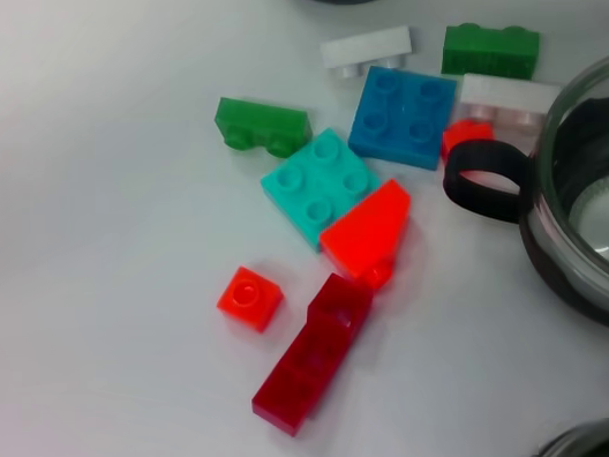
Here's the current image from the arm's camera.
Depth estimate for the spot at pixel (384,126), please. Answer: 9 in.
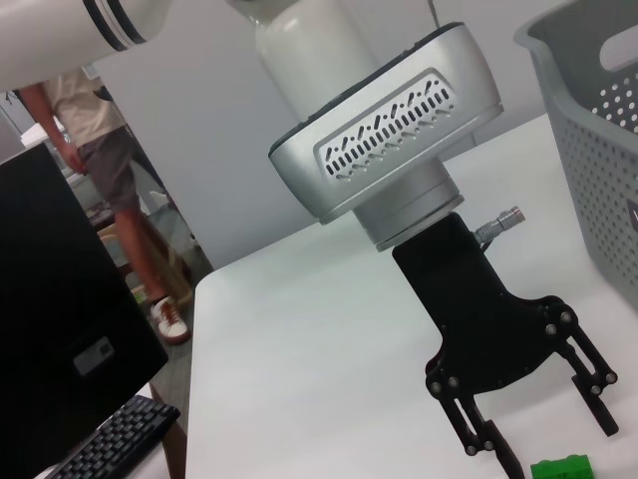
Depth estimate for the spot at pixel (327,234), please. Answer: 29 in.
